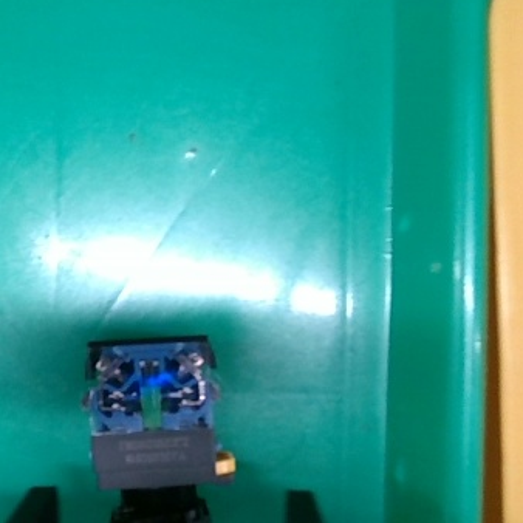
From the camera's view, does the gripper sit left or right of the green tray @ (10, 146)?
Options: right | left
right
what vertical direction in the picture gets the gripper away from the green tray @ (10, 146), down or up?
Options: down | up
down
